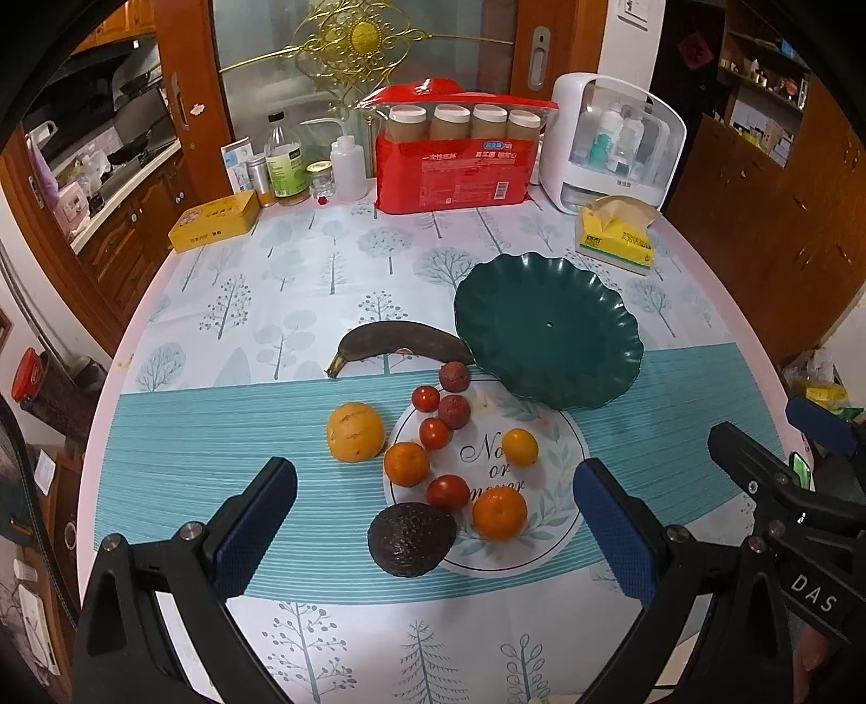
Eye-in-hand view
- Say the depth of the red tomato at (446, 492). Give it in centimetres.
- Roughly 26.4 cm from the viewpoint.
- What depth would a depth sensor at the camera report for the avocado at (410, 539) in centimetres?
- About 21.7 cm.
- Camera distance of the small yellow fruit at (356, 429) in centimetres?
- Looks like 26.7 cm.
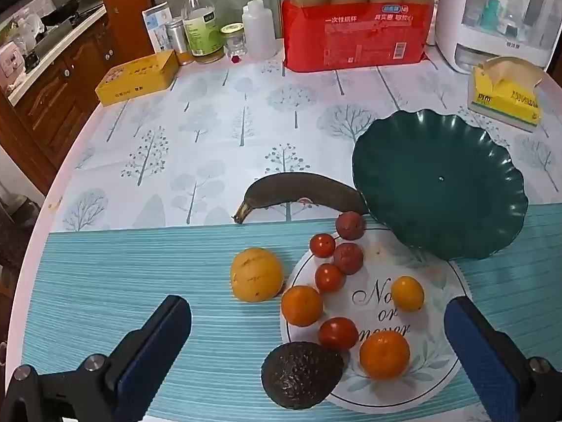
- Say the depth of the red tomato at (339, 334). Give it in centimetres.
- Roughly 25.7 cm from the viewpoint.
- What depth would a depth sensor at the camera report for the small yellow fruit at (256, 271) in centimetres?
- About 26.7 cm.
- Camera distance of the green plate at (431, 176) in centimetres?
- Looks like 37.5 cm.
